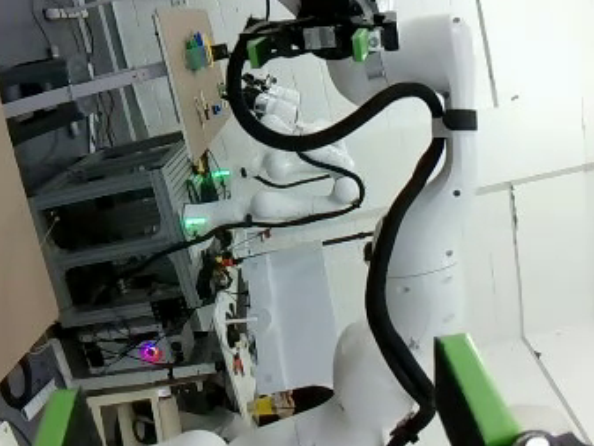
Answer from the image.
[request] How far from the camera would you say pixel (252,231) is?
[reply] 2.99 metres
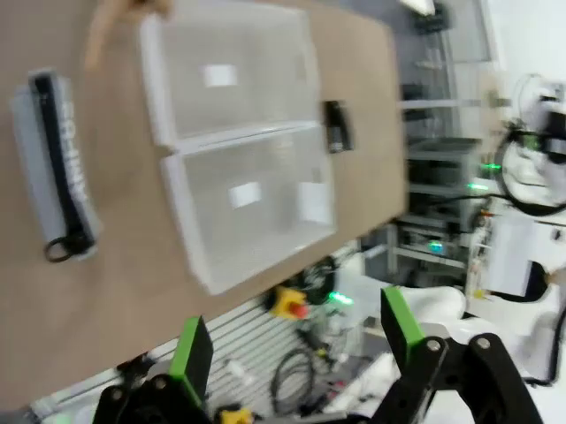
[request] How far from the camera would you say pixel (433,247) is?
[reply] 2.61 metres
